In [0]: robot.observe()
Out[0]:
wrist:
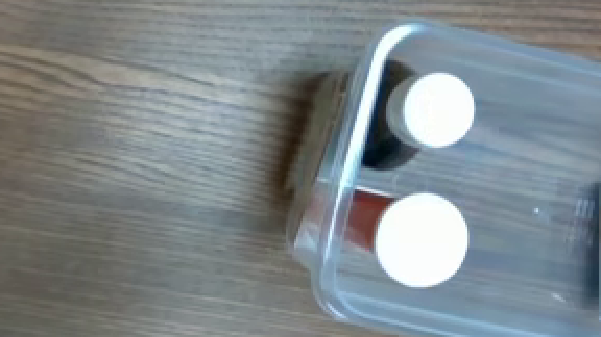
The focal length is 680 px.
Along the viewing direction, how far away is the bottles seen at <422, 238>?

around 0.259 m

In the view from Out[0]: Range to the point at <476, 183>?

around 0.421 m

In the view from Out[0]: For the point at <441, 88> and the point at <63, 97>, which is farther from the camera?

the point at <63, 97>

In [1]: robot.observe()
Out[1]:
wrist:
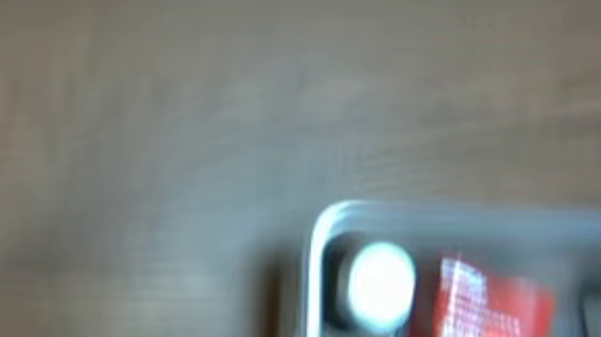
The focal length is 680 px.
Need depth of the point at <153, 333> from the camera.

around 0.386 m

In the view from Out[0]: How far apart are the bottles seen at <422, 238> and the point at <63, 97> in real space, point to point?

around 0.204 m

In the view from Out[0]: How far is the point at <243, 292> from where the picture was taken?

around 0.383 m

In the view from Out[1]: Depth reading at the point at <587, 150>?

around 0.475 m

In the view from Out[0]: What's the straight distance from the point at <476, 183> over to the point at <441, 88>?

around 0.151 m

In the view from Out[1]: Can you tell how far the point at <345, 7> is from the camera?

around 0.454 m

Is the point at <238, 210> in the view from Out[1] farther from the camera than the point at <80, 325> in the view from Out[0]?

yes

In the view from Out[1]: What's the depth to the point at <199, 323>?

around 0.394 m

